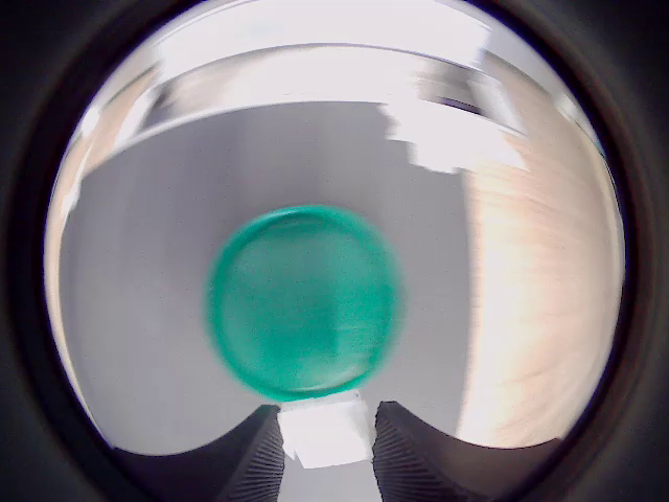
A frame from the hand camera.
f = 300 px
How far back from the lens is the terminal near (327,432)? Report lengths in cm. 11.6
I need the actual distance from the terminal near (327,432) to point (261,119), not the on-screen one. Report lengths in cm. 16.4
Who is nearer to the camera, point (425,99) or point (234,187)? point (234,187)
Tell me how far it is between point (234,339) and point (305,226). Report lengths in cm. 6.0
